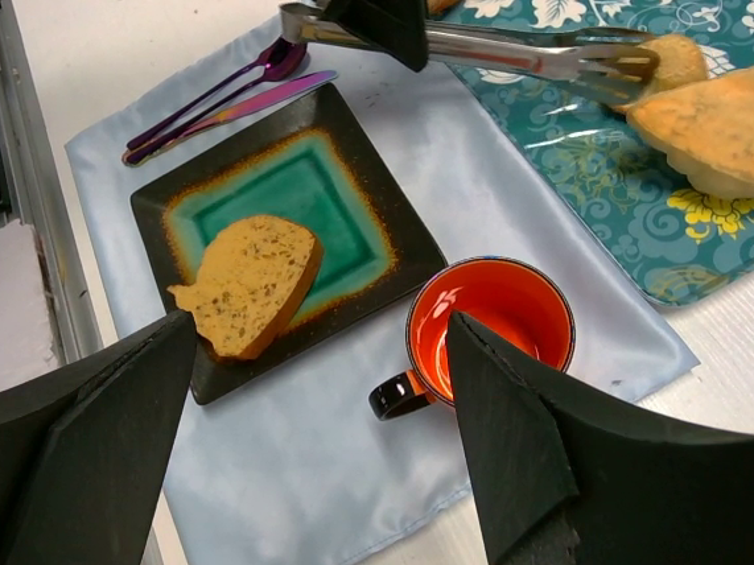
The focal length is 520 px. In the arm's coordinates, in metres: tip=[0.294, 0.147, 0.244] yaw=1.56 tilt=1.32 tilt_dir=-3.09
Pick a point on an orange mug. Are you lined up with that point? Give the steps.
Orange mug: pixel (498, 291)
Spot straight below the gripper: (396, 411)
Error right in the image: about 0.063 m
Error up in the image: about 0.071 m
Image right, in the arm's axes = (cos(yaw), sin(yaw)) = (cos(1.56), sin(1.56)) = (0.011, 1.000)
Image up, in the arm's axes = (-sin(yaw), cos(yaw)) = (-1.000, 0.011)
Move = error right * image right + error up * image up = 0.063 * (0.011, 1.000) + 0.071 * (-1.000, 0.011) = (-0.070, 0.064) m
Goal = tip + move = (0.294, 0.147) + (-0.070, 0.064) = (0.224, 0.211) m
Length of the move = sqrt((-0.070)^2 + 0.064^2) = 0.095 m
Lined up (within 0.02 m)? 0.095 >= 0.02, so no
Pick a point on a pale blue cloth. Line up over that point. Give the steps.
Pale blue cloth: pixel (291, 483)
Spot straight below the gripper: (396, 411)
Error right in the image: about -0.084 m
Error up in the image: about -0.037 m
Image right, in the arm's axes = (cos(yaw), sin(yaw)) = (cos(1.56), sin(1.56)) = (0.011, 1.000)
Image up, in the arm's axes = (-sin(yaw), cos(yaw)) = (-1.000, 0.011)
Move = error right * image right + error up * image up = -0.084 * (0.011, 1.000) + (-0.037) * (-1.000, 0.011) = (0.036, -0.084) m
Goal = tip + move = (0.294, 0.147) + (0.036, -0.084) = (0.330, 0.063) m
Length of the move = sqrt(0.036^2 + (-0.084)^2) = 0.091 m
Lined up already (within 0.02 m)? 0.091 >= 0.02, so no
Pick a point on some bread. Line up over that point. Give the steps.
Bread: pixel (260, 264)
Spot straight below the gripper: (396, 411)
Error right in the image: about -0.103 m
Error up in the image: about 0.115 m
Image right, in the arm's axes = (cos(yaw), sin(yaw)) = (cos(1.56), sin(1.56)) = (0.011, 1.000)
Image up, in the arm's axes = (-sin(yaw), cos(yaw)) = (-1.000, 0.011)
Move = error right * image right + error up * image up = -0.103 * (0.011, 1.000) + 0.115 * (-1.000, 0.011) = (-0.116, -0.102) m
Goal = tip + move = (0.294, 0.147) + (-0.116, -0.102) = (0.178, 0.045) m
Length of the move = sqrt((-0.116)^2 + (-0.102)^2) = 0.154 m
Lined up already (within 0.02 m)? 0.154 >= 0.02, so no
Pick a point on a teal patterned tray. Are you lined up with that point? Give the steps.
Teal patterned tray: pixel (683, 242)
Spot straight below the gripper: (396, 411)
Error right in the image: about 0.193 m
Error up in the image: about 0.116 m
Image right, in the arm's axes = (cos(yaw), sin(yaw)) = (cos(1.56), sin(1.56)) = (0.011, 1.000)
Image up, in the arm's axes = (-sin(yaw), cos(yaw)) = (-1.000, 0.011)
Move = error right * image right + error up * image up = 0.193 * (0.011, 1.000) + 0.116 * (-1.000, 0.011) = (-0.114, 0.194) m
Goal = tip + move = (0.294, 0.147) + (-0.114, 0.194) = (0.180, 0.341) m
Length of the move = sqrt((-0.114)^2 + 0.194^2) = 0.225 m
Lined up (within 0.02 m)? 0.225 >= 0.02, so no
